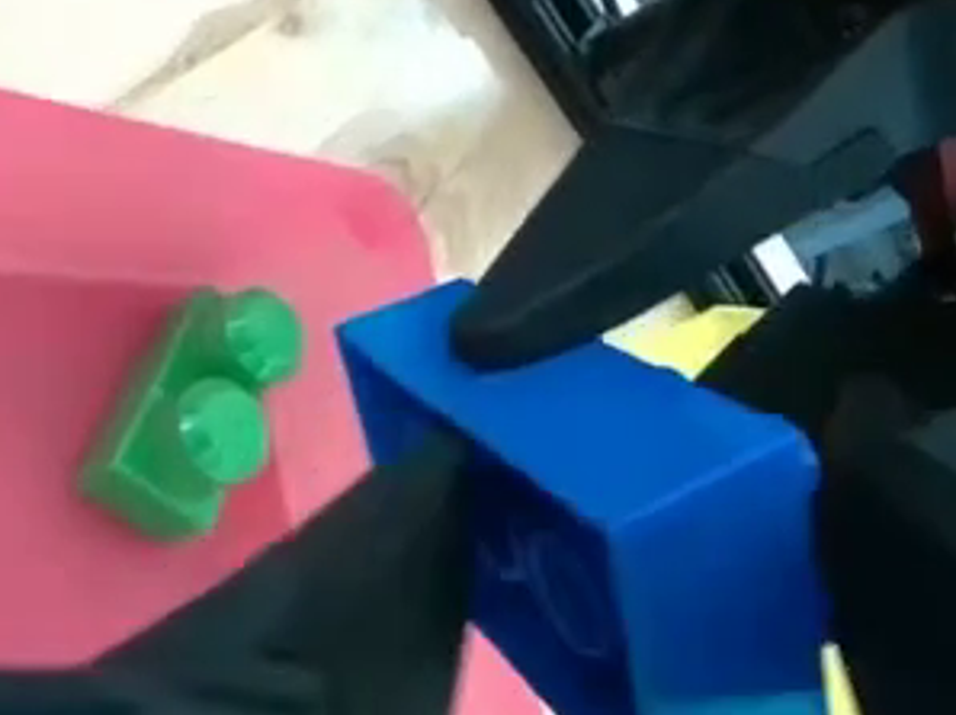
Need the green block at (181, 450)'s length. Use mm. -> about 69 millimeters
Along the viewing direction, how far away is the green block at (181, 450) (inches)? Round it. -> about 10 inches
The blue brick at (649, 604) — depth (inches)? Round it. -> about 3 inches
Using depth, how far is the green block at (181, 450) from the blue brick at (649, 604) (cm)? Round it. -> about 20 centimeters
